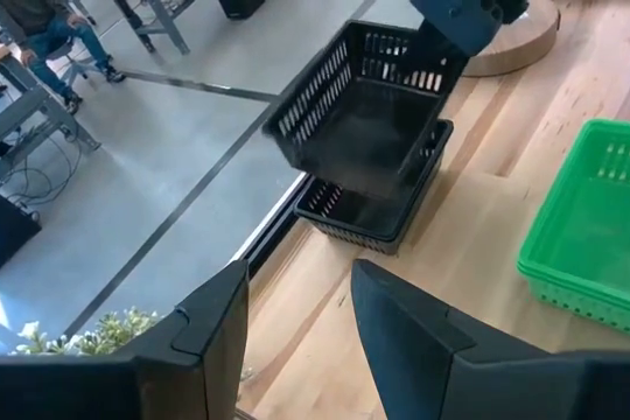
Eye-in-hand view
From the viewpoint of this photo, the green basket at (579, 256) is 0.313m away.
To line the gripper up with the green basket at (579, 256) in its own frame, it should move 0.249m to the right and 0.085m down.
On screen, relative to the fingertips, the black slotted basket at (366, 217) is higher.
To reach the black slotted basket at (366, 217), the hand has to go right.
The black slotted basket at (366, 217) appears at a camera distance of 0.420m.
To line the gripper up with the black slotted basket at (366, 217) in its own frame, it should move 0.096m to the right and 0.092m down.
